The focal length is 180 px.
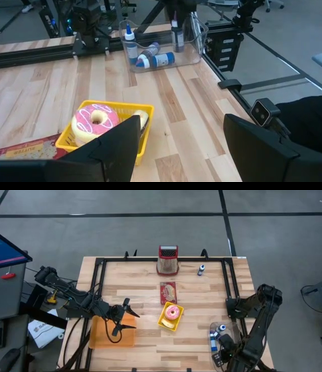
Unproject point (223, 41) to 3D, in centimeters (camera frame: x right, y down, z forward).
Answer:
(26.5, -20.9, 75.2)

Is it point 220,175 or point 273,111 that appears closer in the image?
point 220,175

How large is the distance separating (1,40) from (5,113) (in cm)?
325.4

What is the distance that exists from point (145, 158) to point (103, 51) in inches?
16.90

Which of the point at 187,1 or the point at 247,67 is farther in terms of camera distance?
the point at 247,67

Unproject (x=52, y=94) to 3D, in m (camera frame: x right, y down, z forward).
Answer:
(-0.294, 0.010, 0.501)

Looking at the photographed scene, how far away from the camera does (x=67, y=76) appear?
56.3 centimetres

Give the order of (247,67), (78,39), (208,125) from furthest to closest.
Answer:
(247,67) > (78,39) > (208,125)

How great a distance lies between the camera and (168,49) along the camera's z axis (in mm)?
542

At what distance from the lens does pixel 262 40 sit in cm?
254.0

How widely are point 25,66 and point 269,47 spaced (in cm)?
267.7

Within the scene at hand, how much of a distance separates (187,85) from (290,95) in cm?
163.1

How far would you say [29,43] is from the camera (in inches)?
29.02

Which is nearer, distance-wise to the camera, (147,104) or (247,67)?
(147,104)

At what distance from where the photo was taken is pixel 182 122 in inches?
16.03

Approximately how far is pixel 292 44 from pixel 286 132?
2698 millimetres

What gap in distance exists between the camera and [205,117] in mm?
415

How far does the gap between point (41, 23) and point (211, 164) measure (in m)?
3.943

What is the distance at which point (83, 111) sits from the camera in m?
0.343

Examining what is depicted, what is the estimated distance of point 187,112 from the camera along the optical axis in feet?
1.411

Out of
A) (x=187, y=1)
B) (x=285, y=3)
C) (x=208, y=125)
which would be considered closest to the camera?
(x=208, y=125)

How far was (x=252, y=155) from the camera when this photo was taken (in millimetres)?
76

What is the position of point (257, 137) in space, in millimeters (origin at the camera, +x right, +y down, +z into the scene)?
(40, 19, 73)
